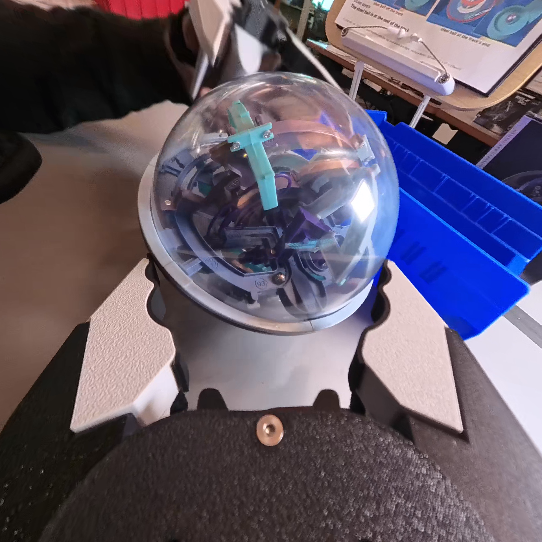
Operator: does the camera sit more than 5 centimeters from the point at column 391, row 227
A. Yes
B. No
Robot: A.
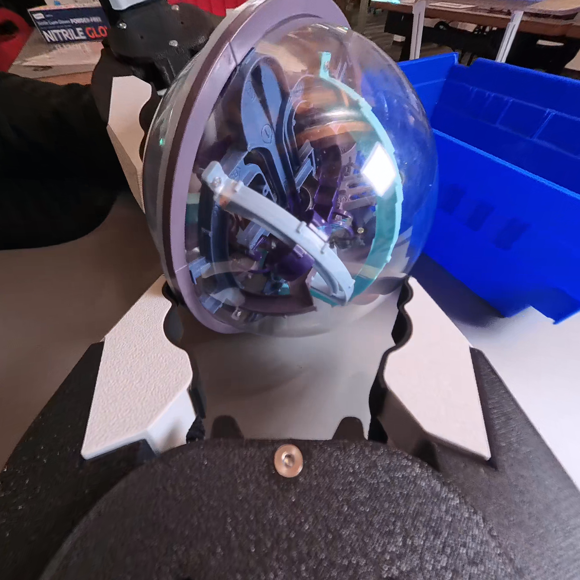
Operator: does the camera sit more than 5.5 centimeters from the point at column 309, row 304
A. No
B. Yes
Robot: B.
